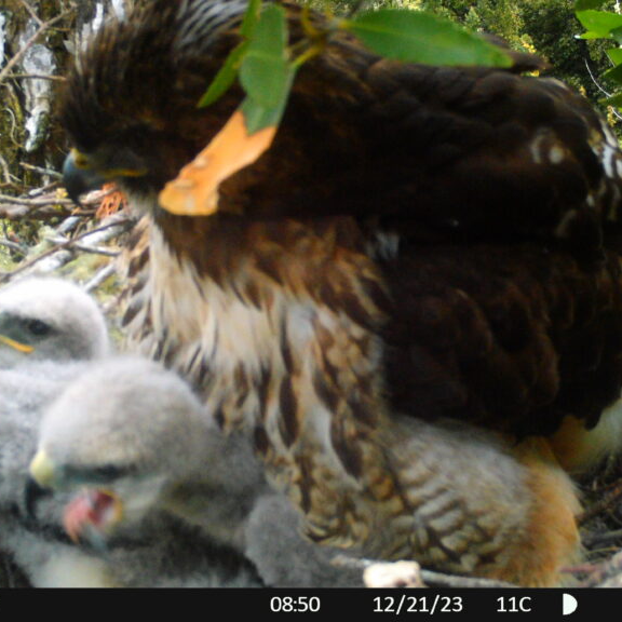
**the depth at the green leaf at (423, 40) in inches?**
16.8 inches

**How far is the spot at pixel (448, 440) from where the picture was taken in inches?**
26.4 inches

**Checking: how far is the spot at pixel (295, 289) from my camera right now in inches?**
25.6 inches

